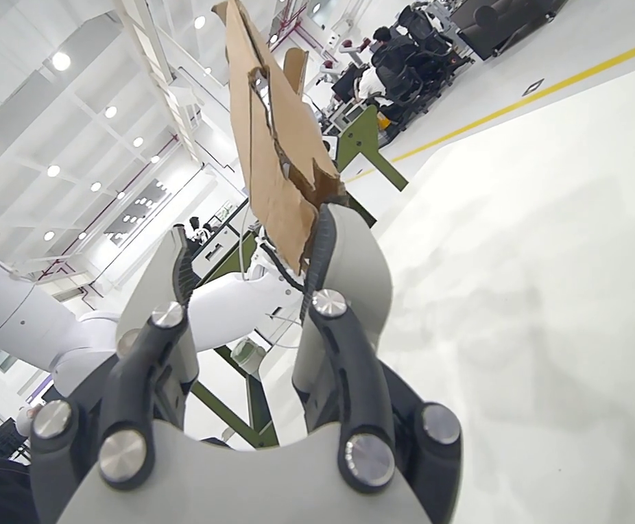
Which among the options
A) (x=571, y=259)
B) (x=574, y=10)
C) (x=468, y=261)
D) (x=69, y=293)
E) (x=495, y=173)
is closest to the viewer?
(x=571, y=259)

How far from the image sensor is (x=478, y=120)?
2817mm

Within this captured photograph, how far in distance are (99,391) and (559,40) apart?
3.70 m

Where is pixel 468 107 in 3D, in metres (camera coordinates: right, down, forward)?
(1.418, -1.469, 3.286)

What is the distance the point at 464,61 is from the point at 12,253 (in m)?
7.81

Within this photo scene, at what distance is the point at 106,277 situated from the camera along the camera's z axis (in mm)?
5552

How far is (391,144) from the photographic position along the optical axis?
14.751 ft

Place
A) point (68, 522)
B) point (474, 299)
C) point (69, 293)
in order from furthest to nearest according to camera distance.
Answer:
point (69, 293) > point (474, 299) > point (68, 522)

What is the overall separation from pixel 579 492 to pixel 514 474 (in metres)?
0.04

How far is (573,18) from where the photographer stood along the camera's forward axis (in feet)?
8.96

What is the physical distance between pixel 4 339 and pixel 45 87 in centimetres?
473.7

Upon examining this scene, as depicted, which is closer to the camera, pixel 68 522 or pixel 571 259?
pixel 68 522

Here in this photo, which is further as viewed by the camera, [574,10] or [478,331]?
[574,10]

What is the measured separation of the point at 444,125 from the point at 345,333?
3.82 m

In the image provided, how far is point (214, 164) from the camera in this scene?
249.13 inches

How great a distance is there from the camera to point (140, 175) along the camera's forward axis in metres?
6.03

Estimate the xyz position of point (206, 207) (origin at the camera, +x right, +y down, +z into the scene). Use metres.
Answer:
(-2.291, -1.045, 6.254)

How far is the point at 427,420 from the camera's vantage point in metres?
0.08

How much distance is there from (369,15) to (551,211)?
22.499 ft

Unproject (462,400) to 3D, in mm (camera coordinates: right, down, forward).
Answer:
(111, 111, 289)

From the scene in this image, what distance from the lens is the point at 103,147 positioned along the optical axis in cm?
518.3

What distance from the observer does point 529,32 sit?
3406 mm

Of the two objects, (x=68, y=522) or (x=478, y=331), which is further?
(x=478, y=331)
